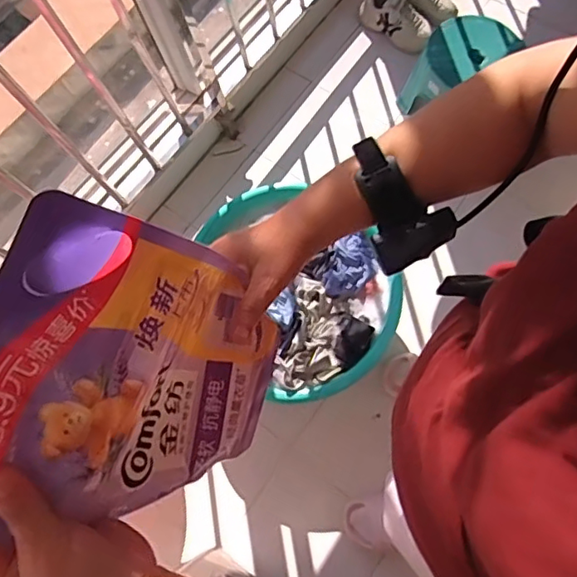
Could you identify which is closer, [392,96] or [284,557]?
[284,557]

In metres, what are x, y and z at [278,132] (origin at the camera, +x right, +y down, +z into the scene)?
(-0.034, -0.499, 1.669)

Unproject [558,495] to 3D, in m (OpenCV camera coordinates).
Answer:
(0.112, 0.083, 0.245)

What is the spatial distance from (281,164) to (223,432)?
1.27 m

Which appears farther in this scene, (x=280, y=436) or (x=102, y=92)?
(x=280, y=436)

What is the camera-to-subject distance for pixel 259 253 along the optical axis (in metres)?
0.43

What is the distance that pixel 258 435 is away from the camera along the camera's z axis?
1.42m

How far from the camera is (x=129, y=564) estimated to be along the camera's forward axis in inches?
13.36

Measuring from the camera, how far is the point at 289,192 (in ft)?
4.55

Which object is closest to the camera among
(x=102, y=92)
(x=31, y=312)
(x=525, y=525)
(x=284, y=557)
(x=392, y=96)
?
(x=525, y=525)

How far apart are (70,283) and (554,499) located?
246 mm

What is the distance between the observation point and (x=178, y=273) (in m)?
0.35

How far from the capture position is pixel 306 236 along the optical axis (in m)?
0.44

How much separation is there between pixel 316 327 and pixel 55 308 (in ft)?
3.35

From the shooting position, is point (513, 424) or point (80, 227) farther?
point (80, 227)

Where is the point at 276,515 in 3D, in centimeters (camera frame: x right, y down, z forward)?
(-3.2, 52.0, 139.8)

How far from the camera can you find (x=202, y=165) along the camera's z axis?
160.5 cm

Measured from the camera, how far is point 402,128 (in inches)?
16.64

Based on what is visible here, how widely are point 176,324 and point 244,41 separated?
127.6cm

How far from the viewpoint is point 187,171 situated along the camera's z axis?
1584mm

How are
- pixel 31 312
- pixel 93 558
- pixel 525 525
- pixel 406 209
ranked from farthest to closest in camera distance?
pixel 406 209, pixel 93 558, pixel 31 312, pixel 525 525

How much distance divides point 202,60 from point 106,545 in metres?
1.28

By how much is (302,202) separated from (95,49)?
1646mm
